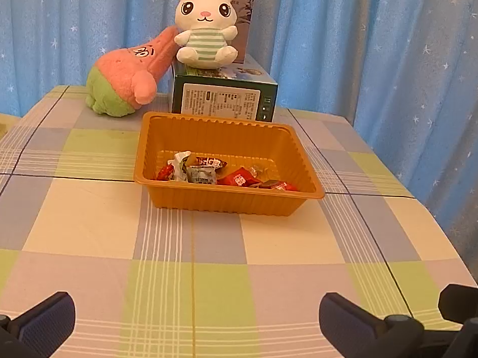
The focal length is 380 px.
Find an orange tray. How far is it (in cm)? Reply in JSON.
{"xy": [223, 203], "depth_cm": 54.7}
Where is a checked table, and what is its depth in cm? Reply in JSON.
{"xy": [157, 278], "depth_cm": 44.7}
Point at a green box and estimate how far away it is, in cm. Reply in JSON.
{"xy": [223, 100], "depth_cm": 72.0}
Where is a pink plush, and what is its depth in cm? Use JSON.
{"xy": [127, 80], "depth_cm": 73.7}
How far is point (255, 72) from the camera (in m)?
0.770
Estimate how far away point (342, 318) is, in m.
0.118
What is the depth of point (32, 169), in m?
0.595
